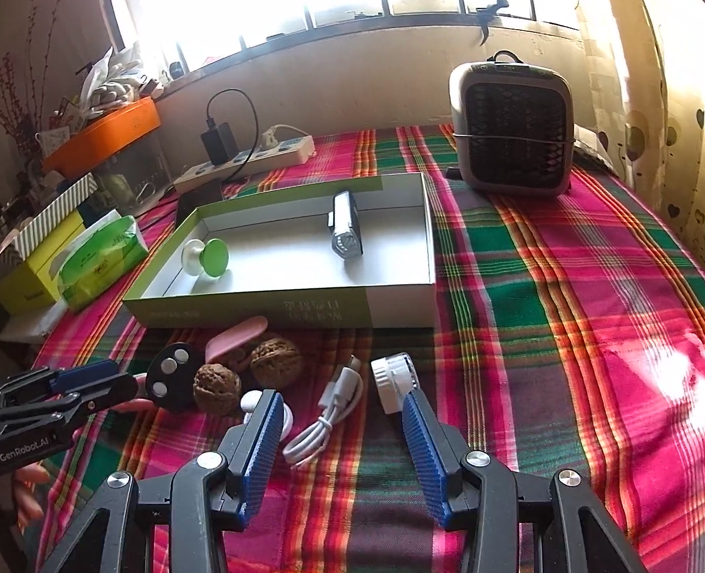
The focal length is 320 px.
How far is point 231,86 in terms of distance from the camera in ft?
1.70

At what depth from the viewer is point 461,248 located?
0.776 ft

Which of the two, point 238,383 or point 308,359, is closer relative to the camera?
point 238,383

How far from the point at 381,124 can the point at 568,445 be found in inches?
23.13

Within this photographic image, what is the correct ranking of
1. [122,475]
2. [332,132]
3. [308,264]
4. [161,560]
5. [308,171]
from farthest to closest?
[332,132] > [308,171] > [308,264] > [161,560] > [122,475]

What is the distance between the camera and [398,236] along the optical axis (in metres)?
0.26

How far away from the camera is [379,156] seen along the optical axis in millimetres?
420

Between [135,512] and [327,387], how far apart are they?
117 mm

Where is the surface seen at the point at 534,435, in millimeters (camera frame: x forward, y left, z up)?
(124, -89, -69)

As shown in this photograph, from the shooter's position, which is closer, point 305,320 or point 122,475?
point 122,475

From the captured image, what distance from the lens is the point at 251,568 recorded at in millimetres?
98

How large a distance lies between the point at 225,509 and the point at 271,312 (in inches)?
5.64

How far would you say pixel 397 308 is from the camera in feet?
0.58

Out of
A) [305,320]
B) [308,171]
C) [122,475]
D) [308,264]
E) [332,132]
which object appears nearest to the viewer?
[122,475]

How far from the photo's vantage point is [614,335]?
15.1cm

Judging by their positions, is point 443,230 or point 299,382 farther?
point 443,230

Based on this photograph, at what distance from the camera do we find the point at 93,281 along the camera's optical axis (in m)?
0.30

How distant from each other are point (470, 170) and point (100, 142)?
59.4 centimetres

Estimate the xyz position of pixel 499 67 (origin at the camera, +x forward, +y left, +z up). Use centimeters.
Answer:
(21.0, -12.8, 19.5)

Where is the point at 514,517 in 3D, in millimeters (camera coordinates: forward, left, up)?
(50, -37, -49)

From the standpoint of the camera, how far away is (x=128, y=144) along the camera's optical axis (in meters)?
0.46

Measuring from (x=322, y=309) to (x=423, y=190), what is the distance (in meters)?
0.14
